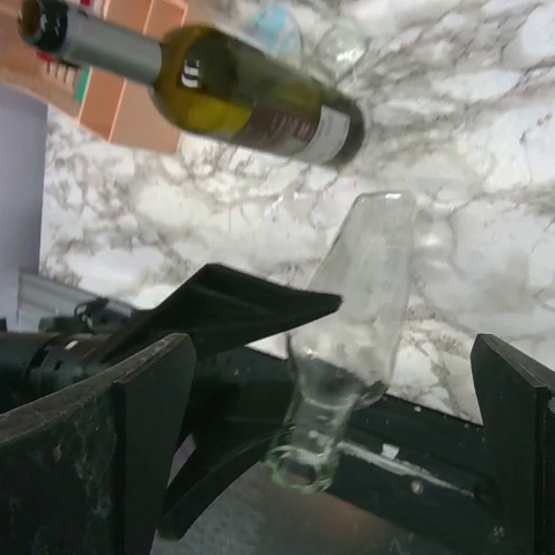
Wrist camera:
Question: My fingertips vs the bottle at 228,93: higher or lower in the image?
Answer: lower

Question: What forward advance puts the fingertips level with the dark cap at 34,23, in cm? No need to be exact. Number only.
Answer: 18

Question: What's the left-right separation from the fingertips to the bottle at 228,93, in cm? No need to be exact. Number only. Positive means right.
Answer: -8

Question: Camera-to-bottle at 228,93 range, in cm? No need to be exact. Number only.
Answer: 33

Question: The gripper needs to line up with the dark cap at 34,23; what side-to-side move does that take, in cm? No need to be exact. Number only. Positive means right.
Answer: -15

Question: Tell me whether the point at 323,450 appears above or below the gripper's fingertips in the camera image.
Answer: below

